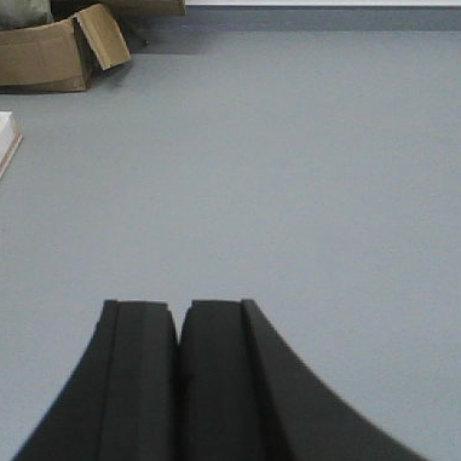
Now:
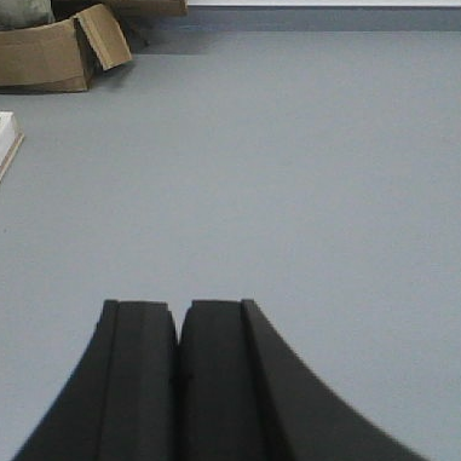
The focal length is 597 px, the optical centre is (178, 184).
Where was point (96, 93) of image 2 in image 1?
[94, 93]
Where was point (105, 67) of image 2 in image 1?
[104, 66]
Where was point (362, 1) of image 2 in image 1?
[360, 1]
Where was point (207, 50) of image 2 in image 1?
[206, 50]
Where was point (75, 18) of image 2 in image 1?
[74, 18]
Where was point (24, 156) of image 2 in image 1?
[23, 156]
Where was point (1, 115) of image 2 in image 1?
[0, 115]
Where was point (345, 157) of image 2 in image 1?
[344, 157]
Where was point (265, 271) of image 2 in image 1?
[264, 270]
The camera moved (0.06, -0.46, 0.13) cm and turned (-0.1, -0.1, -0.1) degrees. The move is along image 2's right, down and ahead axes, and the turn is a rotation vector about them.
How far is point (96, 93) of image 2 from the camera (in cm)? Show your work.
Same point in image 1: (94, 93)
Lens distortion: small
Without the rotation = (94, 93) rotated by (0.1, 0.1, 0.1) degrees = (95, 92)
Disparity in x = 95 - 96 = -1 px, too small to triangulate
Depth: about 213.9 cm
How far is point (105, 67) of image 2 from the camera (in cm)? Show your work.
Same point in image 1: (104, 66)
Lens distortion: small
Without the rotation = (104, 66) rotated by (0.1, 0.1, 0.1) degrees = (105, 65)
Disparity in y = 65 - 67 = -2 px, too small to triangulate
Depth: about 207.3 cm
